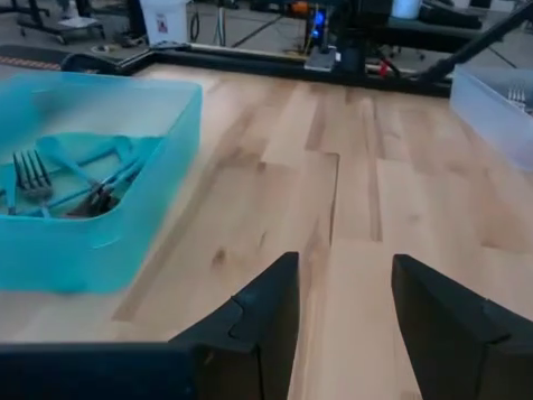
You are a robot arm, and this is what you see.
Checking alignment with the teal-handled utensil seen at (6, 169): does the arm go left or right?
A. left
B. right
Answer:
A.
How far should I advance the hand so its fingertips are level with the teal-handled utensil seen at (6, 169)?
A. 5.5 centimeters
B. 22.2 centimeters
C. 2.7 centimeters
D. 11.1 centimeters
Answer:
B.
